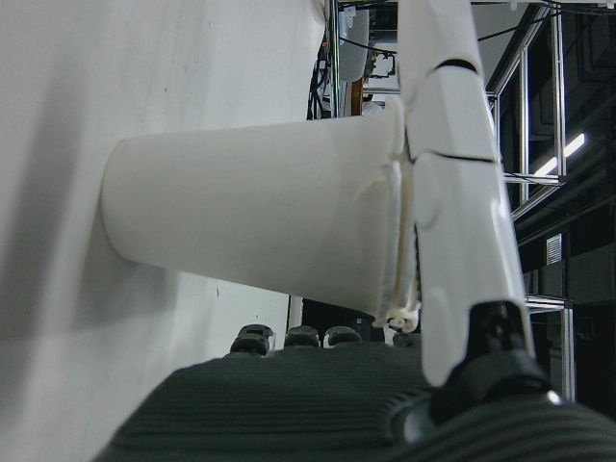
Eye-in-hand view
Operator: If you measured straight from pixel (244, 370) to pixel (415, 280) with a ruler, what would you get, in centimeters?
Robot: 7.4
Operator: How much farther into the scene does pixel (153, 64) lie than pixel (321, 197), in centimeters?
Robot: 5.3
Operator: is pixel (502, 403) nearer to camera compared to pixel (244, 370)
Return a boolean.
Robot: True
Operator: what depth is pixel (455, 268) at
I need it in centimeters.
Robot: 7.8
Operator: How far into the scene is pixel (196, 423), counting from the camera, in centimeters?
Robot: 7.8
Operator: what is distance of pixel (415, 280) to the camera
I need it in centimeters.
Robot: 15.0
